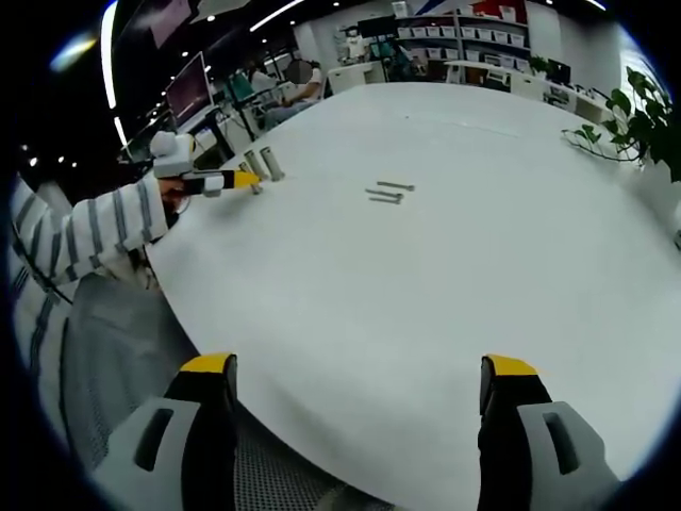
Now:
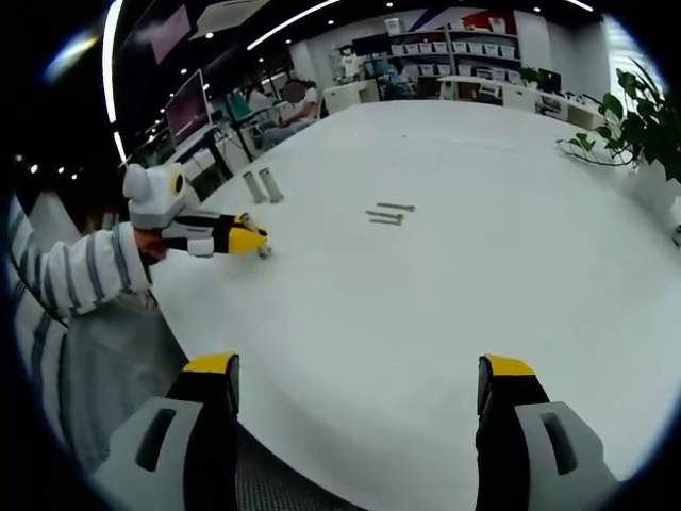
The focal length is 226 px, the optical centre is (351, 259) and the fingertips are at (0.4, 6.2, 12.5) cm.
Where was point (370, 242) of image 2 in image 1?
[369, 221]
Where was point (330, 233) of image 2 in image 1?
[330, 211]
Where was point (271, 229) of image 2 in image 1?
[272, 206]
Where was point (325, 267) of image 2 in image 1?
[323, 245]
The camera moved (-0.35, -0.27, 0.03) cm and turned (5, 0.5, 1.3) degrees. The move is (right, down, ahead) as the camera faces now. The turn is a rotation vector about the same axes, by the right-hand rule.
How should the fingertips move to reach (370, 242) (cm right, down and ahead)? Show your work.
Match in image 1: (369, 221)
Lens distortion: small
With the camera's turn undone = (369, 221) rotated by (-5, -0.5, -1.3) degrees = (366, 241)
Shift in x = 366 − 370 = -4 px, too small to triangulate
Depth ≈ 25.5 cm
Right of the camera = (x − centre x) × depth / focal length = (370 − 351) × 25.5 / 226 = 2.1 cm
Down from the camera = (y − centre y) × depth / focal length = (242 − 259) × 25.5 / 226 = -1.9 cm
Offset = (right, down, depth) − fingertips = (2.1, -1.9, 25.5) − (0.4, 6.2, 12.5) = (1.7, -8.1, 13.0) cm
Would closing now pinch that exact spot? no
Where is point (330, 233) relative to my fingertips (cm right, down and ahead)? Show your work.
Match in image 1: (330, 211)
Lens distortion: small
With the camera's turn undone = (330, 211) rotated by (-5, -0.5, -1.3) degrees = (327, 232)
Shift in x = 327 − 330 = -3 px, too small to triangulate
Depth ≈ 28.3 cm
Right of the camera = (x − centre x) × depth / focal length = (330 − 351) × 28.3 / 226 = -2.6 cm
Down from the camera = (y − centre y) × depth / focal length = (233 − 259) × 28.3 / 226 = -3.3 cm
Offset = (right, down, depth) − fingertips = (-2.6, -3.3, 28.3) − (0.4, 6.2, 12.5) = (-3.0, -9.5, 15.8) cm
Would closing now pinch that exact spot? no
